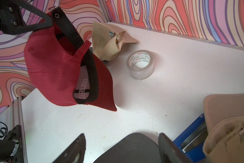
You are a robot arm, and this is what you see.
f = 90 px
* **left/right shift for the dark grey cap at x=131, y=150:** 2 centimeters to the right
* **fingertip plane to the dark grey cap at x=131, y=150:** 8 centimeters
